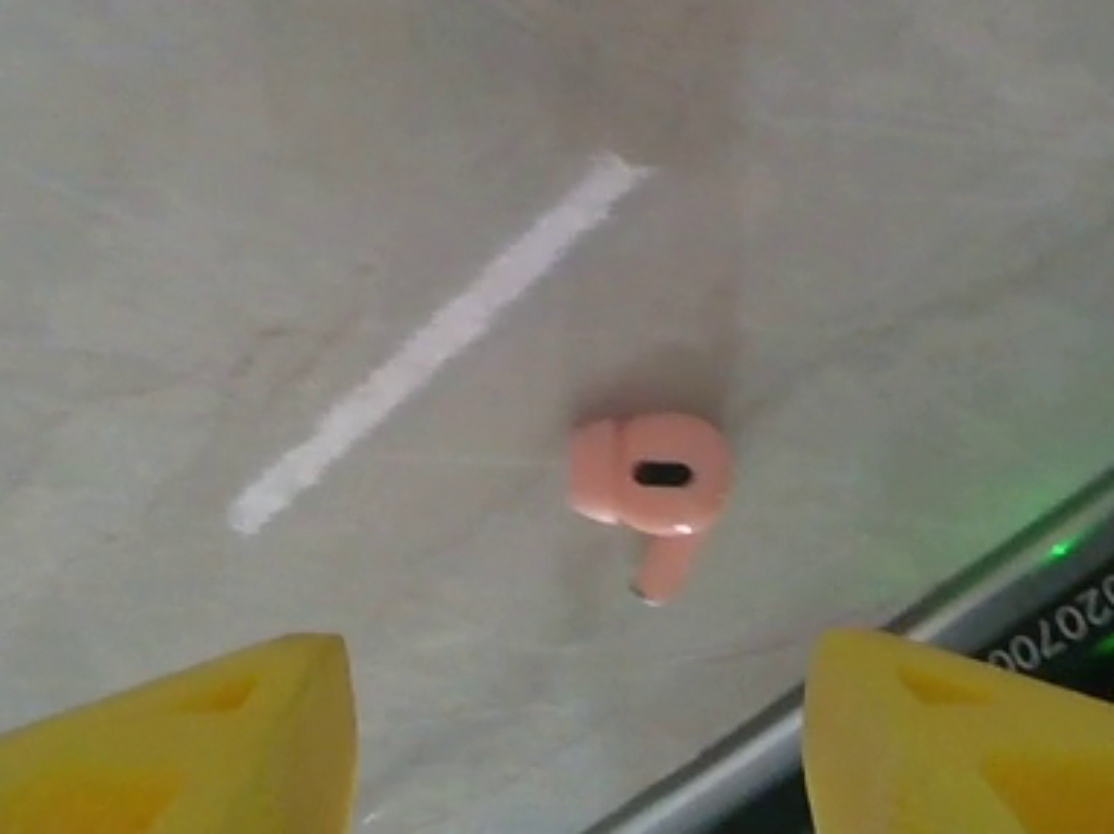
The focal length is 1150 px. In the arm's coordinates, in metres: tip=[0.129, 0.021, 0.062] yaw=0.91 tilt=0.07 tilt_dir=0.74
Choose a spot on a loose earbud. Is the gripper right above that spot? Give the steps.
Loose earbud: at (651, 482)
Going straight down, the gripper lands at: (543, 338)
Error right in the picture ~ 0.013 m
Error up in the picture ~ -0.017 m
Picture right, in the arm's axes = (cos(yaw), sin(yaw)) = (cos(0.91), sin(0.91)) = (0.614, 0.790)
Picture up, in the arm's axes = (-sin(yaw), cos(yaw)) = (-0.790, 0.614)
Move = error right * picture right + error up * picture up = 0.013 * (0.614, 0.790) + (-0.017) * (-0.790, 0.614) = (0.021, 0.000) m
Goal = tip + move = (0.129, 0.021) + (0.021, 0.000) = (0.150, 0.021) m
Distance to move = sqrt(0.021**2 + 0.000**2) = 0.021 m
Lined up (within 0.02 m)? 0.021 >= 0.02, so no
